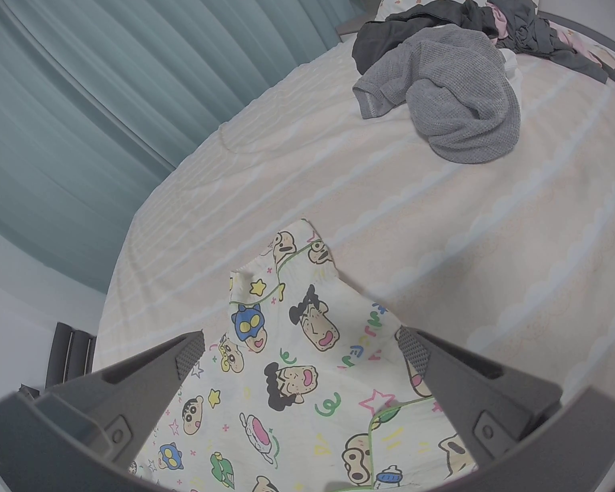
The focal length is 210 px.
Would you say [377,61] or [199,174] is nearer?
[377,61]

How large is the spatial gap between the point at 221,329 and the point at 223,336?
13 mm

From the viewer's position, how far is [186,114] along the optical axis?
92.2 cm

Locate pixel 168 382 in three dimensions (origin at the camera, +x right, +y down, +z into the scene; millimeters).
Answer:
(-51, 52, 60)

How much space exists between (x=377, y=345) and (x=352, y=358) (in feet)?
0.071

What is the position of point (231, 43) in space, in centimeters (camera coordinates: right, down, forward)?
(-38.6, -105.3, 73.8)

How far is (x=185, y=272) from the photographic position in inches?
14.37

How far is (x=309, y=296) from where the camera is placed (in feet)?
0.643

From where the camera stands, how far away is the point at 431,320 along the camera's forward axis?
0.147m

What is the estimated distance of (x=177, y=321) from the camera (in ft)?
1.007

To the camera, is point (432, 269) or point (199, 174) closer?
point (432, 269)

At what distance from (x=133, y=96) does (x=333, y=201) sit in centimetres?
130.4

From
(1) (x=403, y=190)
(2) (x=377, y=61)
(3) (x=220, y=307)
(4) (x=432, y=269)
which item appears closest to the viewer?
(4) (x=432, y=269)

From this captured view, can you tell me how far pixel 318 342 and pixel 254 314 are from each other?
0.095 meters

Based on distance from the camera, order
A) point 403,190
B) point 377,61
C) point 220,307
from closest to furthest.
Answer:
point 403,190 → point 220,307 → point 377,61

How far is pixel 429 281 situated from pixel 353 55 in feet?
1.522

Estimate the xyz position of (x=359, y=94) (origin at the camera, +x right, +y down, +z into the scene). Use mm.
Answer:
(95, -265, 306)

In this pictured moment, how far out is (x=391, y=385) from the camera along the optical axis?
0.128 metres

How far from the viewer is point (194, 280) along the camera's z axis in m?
0.336

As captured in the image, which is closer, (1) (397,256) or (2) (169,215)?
(1) (397,256)

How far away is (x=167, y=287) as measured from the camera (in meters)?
0.375

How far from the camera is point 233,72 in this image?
2.810 ft

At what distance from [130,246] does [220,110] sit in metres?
0.872
